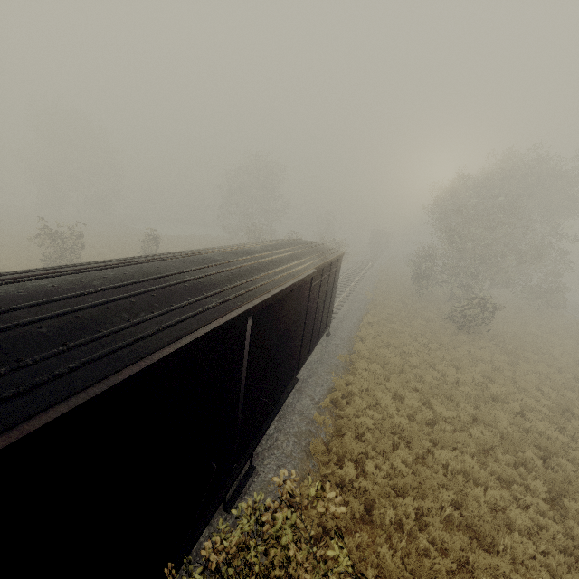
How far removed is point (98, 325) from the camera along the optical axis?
9.60 ft

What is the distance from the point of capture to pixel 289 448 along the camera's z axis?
8.20 m

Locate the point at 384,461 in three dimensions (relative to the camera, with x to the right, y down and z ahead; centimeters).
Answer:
(284, 519, 871)

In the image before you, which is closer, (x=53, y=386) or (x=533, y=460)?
(x=53, y=386)

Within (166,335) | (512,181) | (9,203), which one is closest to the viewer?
(166,335)

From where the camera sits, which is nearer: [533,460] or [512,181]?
[533,460]

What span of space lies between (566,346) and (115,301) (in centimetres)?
2719

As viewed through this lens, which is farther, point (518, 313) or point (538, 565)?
point (518, 313)

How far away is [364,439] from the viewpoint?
944cm

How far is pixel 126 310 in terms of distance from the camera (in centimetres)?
332

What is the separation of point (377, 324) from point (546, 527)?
516 inches

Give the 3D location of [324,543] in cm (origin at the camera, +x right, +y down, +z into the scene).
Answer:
(36, 261, 298)

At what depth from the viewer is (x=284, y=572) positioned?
2.85 meters

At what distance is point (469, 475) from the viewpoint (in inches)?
337

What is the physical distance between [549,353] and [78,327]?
83.3 ft

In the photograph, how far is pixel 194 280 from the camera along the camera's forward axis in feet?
15.8

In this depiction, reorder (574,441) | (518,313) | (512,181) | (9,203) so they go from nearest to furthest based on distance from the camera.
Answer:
(574,441)
(512,181)
(518,313)
(9,203)

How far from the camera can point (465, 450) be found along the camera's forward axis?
370 inches
